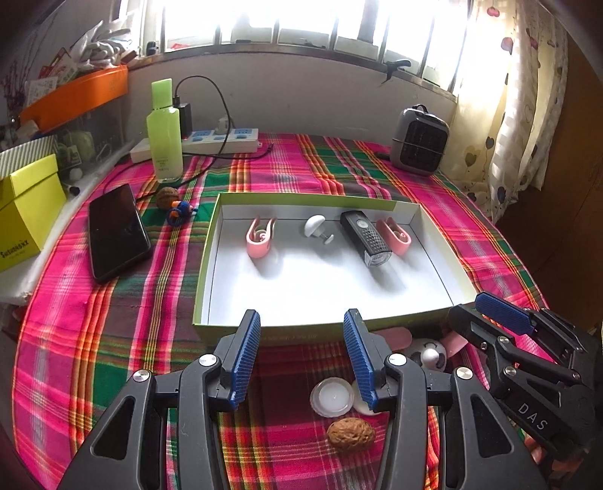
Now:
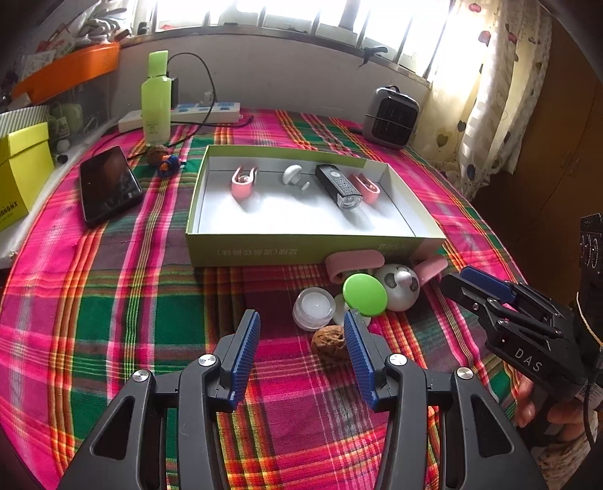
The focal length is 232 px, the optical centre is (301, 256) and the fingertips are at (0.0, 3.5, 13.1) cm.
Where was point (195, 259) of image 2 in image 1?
[206, 341]
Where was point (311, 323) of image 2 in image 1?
[327, 415]
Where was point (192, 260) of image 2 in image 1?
[203, 340]
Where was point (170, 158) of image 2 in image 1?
[179, 204]
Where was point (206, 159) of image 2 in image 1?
[218, 209]
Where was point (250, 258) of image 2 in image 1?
[265, 342]
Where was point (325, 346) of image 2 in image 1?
[339, 443]
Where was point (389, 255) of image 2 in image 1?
[418, 326]
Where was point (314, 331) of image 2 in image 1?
[330, 421]
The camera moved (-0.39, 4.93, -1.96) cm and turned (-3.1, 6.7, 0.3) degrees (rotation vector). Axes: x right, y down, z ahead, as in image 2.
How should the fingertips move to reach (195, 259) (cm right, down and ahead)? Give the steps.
Match in image 1: (206, 341)
Lens distortion: too large to triangulate
Depth ≈ 15.9 cm
Right of the camera ≈ -7.8 cm
Down from the camera ≈ 0.3 cm
From the fingertips = (right, down, depth) − fingertips = (-7.8, 0.3, 15.9) − (0.0, 3.5, 13.1) = (-7.8, -3.2, 2.8) cm
Between the fingers? no
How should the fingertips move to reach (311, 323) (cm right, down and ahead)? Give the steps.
Match in image 1: (327, 415)
Lens distortion: too large to triangulate
Depth ≈ 14.6 cm
Right of the camera ≈ 0.7 cm
Down from the camera ≈ 4.4 cm
From the fingertips = (right, down, depth) − fingertips = (0.7, 4.4, 14.6) − (0.0, 3.5, 13.1) = (0.7, 0.9, 1.5) cm
Between the fingers? maybe
